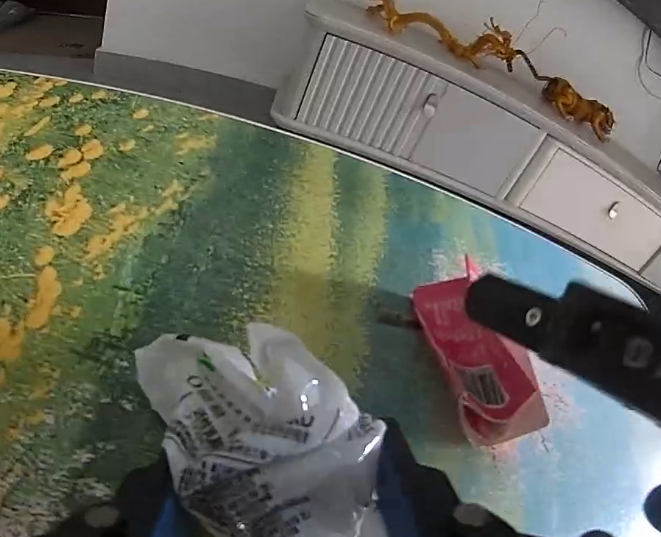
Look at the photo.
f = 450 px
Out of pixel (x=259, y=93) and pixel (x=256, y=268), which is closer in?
Pixel (x=256, y=268)
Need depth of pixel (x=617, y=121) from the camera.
1.23 meters
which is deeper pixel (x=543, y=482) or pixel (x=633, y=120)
Pixel (x=633, y=120)
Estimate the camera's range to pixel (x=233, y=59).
1.20 meters
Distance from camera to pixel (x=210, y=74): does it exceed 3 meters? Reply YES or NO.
NO
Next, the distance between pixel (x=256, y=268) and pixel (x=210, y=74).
1.25 meters
